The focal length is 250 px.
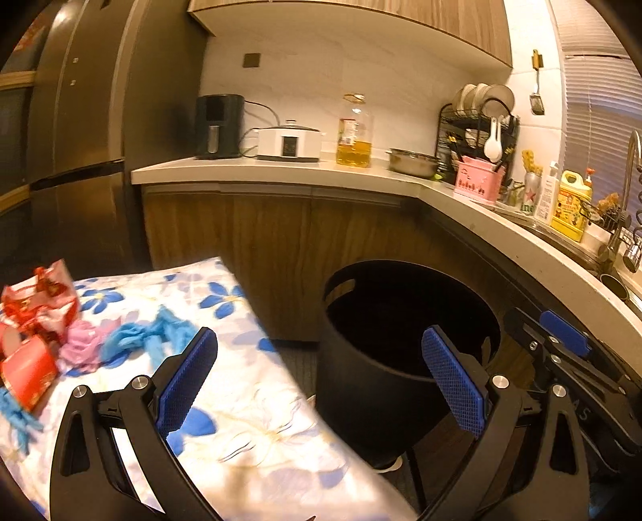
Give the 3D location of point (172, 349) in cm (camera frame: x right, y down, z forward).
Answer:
(-17.1, 10.2, 23.9)

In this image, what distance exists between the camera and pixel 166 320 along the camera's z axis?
9.83 inches

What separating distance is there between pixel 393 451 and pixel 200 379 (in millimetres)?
325

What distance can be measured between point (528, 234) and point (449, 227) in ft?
0.866

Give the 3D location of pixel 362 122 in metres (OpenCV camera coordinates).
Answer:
(0.190, -0.610, 0.947)

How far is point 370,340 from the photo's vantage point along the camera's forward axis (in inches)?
15.64

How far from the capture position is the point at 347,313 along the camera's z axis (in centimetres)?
36.7

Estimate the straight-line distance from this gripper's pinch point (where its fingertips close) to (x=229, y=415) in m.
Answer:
0.155

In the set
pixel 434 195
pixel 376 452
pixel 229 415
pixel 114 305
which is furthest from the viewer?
pixel 434 195

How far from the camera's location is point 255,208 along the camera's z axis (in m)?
0.759

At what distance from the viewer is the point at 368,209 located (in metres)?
0.780

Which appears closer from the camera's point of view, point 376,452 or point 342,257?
point 376,452

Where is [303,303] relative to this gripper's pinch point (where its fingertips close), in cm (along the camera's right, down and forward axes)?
(-6.1, 12.1, 80.7)

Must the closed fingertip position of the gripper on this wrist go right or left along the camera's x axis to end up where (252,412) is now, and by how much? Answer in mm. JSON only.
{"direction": "left", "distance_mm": 65}

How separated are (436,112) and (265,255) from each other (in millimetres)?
1211

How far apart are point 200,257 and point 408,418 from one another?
2.717ft

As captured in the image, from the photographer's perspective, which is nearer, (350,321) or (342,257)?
(350,321)

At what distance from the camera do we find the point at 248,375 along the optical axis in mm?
249

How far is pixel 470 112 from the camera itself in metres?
0.832

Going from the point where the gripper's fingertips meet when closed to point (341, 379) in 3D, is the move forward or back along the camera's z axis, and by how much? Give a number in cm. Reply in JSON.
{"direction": "forward", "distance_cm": 9.5}

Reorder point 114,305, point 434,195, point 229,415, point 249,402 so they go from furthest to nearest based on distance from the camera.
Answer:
point 434,195 > point 114,305 > point 249,402 > point 229,415

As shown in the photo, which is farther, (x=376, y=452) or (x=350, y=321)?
(x=350, y=321)

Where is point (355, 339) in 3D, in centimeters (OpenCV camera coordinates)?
(5.9, 12.6, 38.8)

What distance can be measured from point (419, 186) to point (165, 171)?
32.35 inches

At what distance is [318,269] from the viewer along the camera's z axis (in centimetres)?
86.9

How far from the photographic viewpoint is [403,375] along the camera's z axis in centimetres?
17.4

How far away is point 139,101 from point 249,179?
1.791 ft
